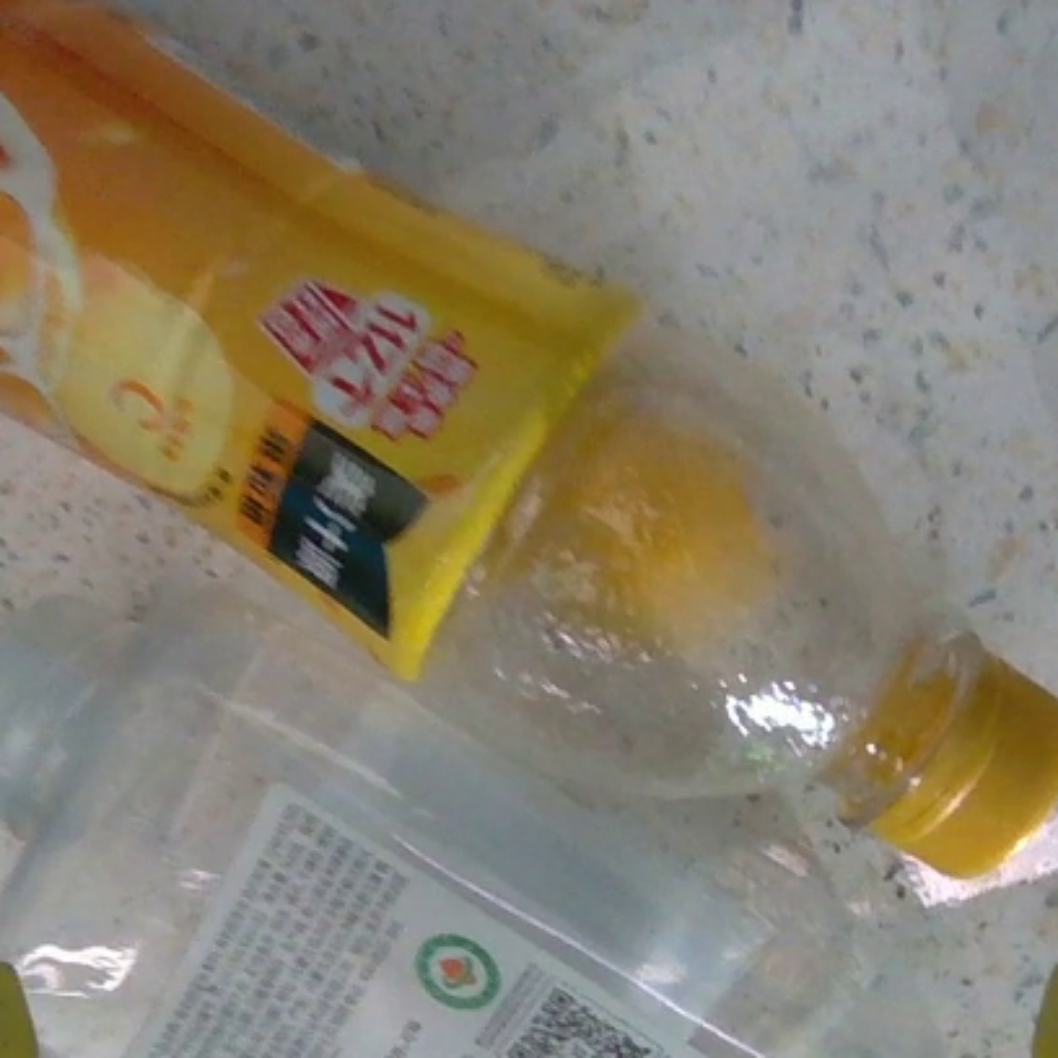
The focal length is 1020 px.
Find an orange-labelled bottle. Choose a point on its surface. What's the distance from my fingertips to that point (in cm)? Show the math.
Where the fingertips would meet: at (530, 1009), depth ≈ 9.3 cm
Orange-labelled bottle: at (307, 418), depth ≈ 12.3 cm
Forward = object depth - fingertip depth = 12.3 - 9.3 = 3.0 cm
Right of the fingertips ≈ -2.7 cm
Down from the fingertips ≈ -6.1 cm
Distance = sqrt(forward^2 + right^2 + down^2) = sqrt(3.0^2 + (-2.7)^2 + (-6.1)^2) = 7.3 cm
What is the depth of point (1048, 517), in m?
0.16
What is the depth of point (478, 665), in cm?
13.3
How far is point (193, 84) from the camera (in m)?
0.13
